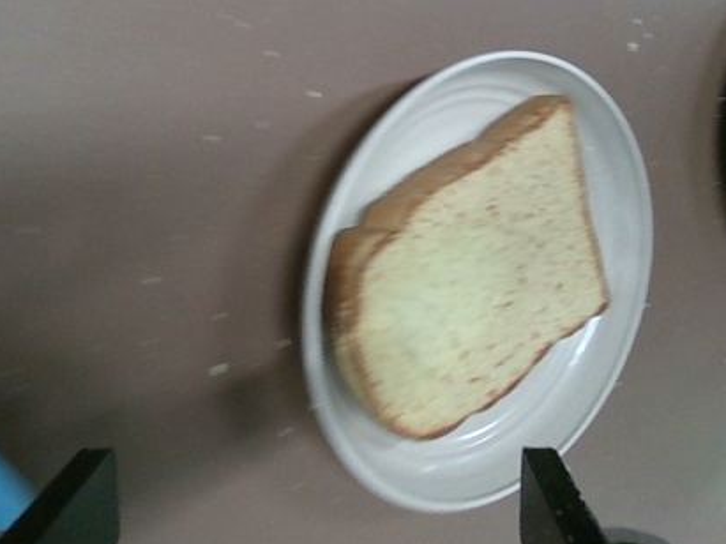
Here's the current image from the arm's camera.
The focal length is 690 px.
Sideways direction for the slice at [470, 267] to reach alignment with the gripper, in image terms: left.
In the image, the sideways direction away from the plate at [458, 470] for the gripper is left.
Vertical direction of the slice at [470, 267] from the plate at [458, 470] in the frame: up
